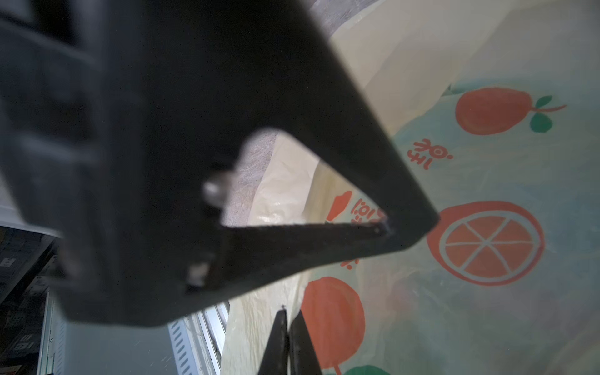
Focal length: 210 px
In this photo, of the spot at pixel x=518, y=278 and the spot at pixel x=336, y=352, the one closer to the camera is the spot at pixel x=518, y=278.
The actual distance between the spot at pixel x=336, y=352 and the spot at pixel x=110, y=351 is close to 55.2 centimeters.
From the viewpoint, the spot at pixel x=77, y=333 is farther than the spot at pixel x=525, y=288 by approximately 40.8 centimeters.
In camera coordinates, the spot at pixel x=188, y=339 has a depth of 36.4 centimeters.
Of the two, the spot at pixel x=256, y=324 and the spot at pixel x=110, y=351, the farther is the spot at pixel x=110, y=351.
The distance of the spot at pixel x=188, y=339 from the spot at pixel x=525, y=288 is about 43.8 centimeters.
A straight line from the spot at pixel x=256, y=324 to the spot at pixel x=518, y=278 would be 19.7 centimeters long.
